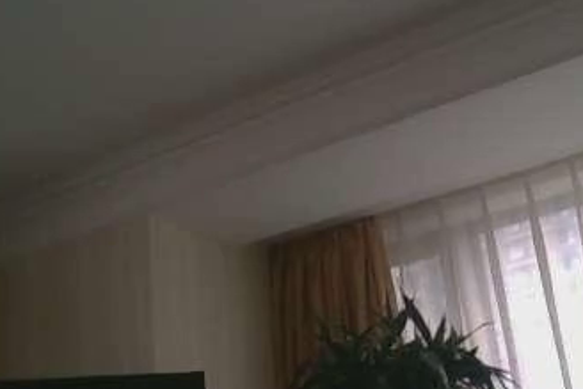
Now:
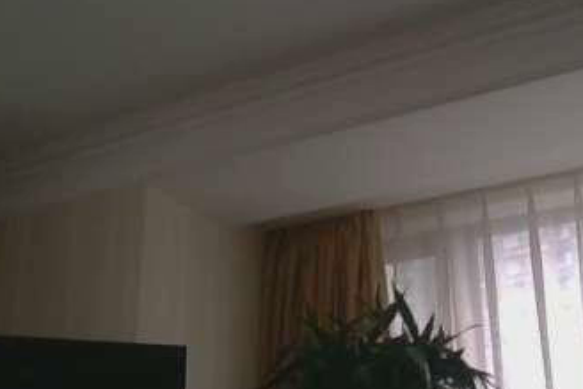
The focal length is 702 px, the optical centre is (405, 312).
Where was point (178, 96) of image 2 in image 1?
[170, 125]
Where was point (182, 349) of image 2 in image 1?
[200, 374]
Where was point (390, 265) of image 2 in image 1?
[396, 270]
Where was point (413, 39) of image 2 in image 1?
[396, 46]
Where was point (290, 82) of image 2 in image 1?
[279, 101]
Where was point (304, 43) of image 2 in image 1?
[289, 61]
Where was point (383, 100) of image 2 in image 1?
[372, 109]
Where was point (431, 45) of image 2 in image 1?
[414, 50]
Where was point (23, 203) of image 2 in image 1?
[30, 245]
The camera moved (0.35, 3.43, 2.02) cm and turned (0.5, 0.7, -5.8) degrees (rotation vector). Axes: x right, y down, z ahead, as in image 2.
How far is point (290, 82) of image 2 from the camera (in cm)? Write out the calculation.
In image 1: (279, 101)
Lens distortion: small
Without the rotation = (279, 101) rotated by (-0.5, -0.7, 5.8) degrees = (292, 95)
Shift in y = 95 - 82 = 13 px
Pixels from centre = 95 - 312 = -217 px
Depth = (focal length * move down - pixels from centre * move ahead) / shift = (702 * 3.43 - (-217) * 2.02) / 13 = (2407.86 - (-438.34)) / 13 = 2846.2 / 13 = 218.9 cm
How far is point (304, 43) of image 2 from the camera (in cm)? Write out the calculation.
In image 1: (289, 61)
Lens distortion: small
Without the rotation = (289, 61) rotated by (-0.5, -0.7, 5.8) degrees = (306, 57)
Shift in y = 57 - 43 = 14 px
Pixels from centre = 57 - 312 = -255 px
Depth = (focal length * move down - pixels from centre * move ahead) / shift = (702 * 3.43 - (-255) * 2.02) / 14 = (2407.86 - (-515.1)) / 14 = 2922.96 / 14 = 208.8 cm
